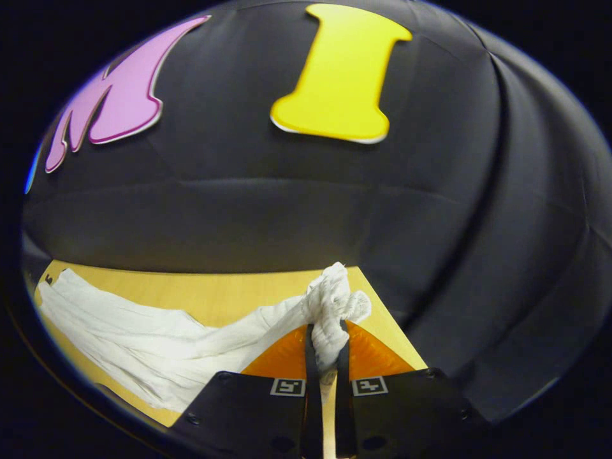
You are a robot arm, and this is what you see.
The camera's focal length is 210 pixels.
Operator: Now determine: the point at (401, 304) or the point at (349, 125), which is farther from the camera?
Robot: the point at (401, 304)
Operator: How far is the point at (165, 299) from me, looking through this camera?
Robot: 317 millimetres
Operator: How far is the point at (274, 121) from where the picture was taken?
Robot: 216 millimetres
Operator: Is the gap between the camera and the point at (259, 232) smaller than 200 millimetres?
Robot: no
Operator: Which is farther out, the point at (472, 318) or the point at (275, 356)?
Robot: the point at (472, 318)
